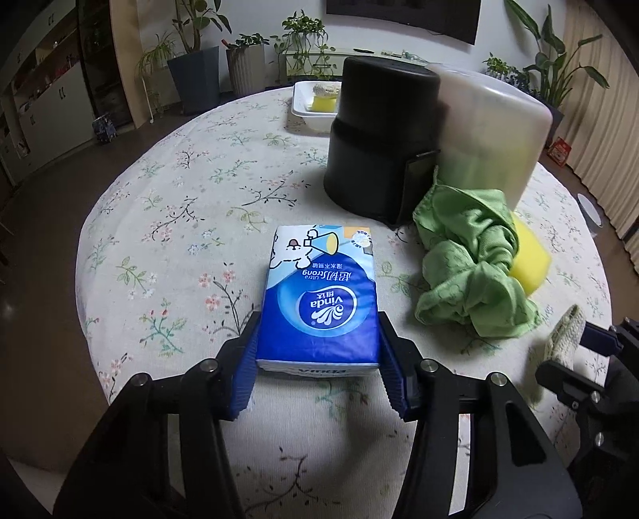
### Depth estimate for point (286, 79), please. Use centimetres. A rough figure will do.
151 centimetres.

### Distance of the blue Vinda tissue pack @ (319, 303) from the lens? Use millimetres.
105 millimetres.

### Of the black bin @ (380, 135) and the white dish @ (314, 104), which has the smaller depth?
The black bin.

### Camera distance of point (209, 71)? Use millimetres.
1336 millimetres.

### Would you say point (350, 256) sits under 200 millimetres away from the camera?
Yes.

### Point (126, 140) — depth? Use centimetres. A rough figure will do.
144 centimetres.

